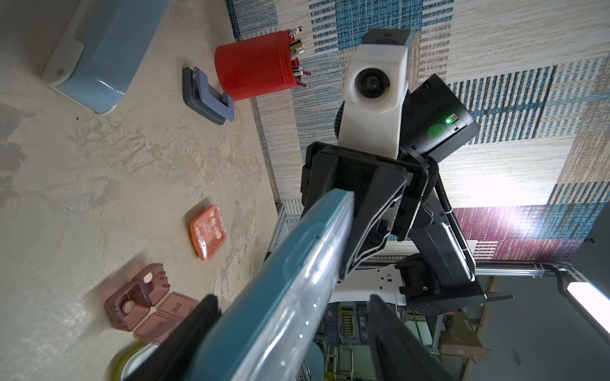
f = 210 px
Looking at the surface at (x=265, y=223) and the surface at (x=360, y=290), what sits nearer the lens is the surface at (x=360, y=290).
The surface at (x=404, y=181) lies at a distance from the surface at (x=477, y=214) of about 710 mm.
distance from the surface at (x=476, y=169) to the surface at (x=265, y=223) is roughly 615 mm
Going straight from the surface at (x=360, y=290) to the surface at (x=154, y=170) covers 434 mm.
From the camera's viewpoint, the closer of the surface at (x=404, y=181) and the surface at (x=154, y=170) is the surface at (x=404, y=181).
